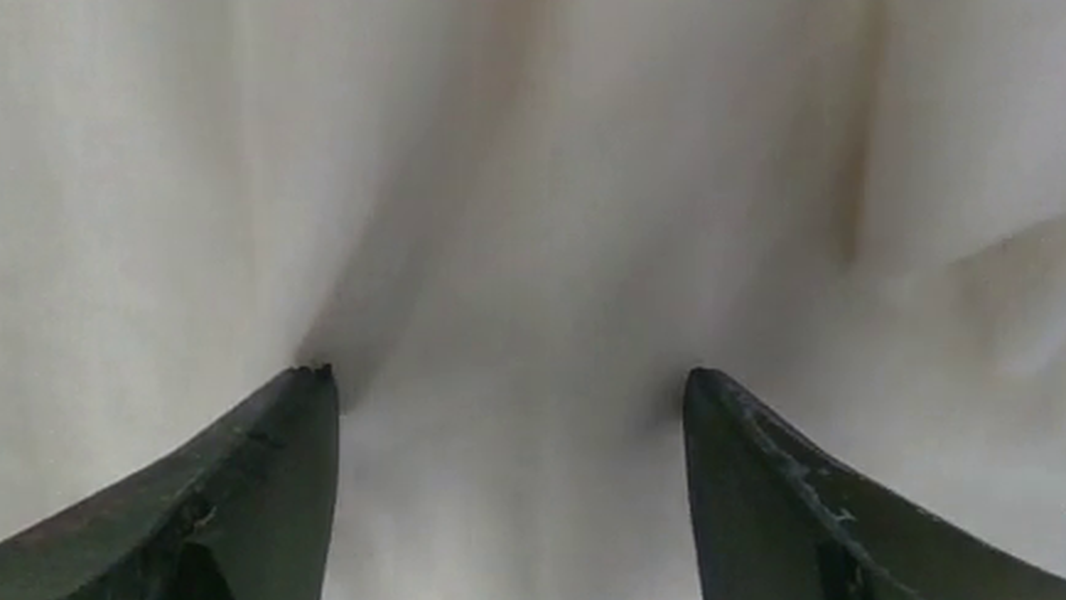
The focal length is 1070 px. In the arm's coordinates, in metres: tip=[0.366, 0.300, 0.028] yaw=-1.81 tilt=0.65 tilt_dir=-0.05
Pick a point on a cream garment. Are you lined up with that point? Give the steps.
Cream garment: at (519, 28)
Spot straight below the gripper: (509, 377)
Offset right in the image ≈ 0.001 m
Offset up in the image ≈ 0.050 m
Image right, in the arm's axes = (cos(yaw), sin(yaw)) = (cos(-1.81), sin(-1.81)) = (-0.237, -0.972)
Image up, in the arm's axes = (-sin(yaw), cos(yaw)) = (0.972, -0.237)
Move = offset right × image right + offset up × image up = 0.001 × (-0.237, -0.972) + 0.050 × (0.972, -0.237) = (0.048, -0.013) m
Target = tip + move = (0.366, 0.300) + (0.048, -0.013) = (0.414, 0.287) m
Length of the move = √(0.048² + (-0.013)²) = 0.050 m
Lined up (within 0.02 m)? 0.050 ≥ 0.02, so no
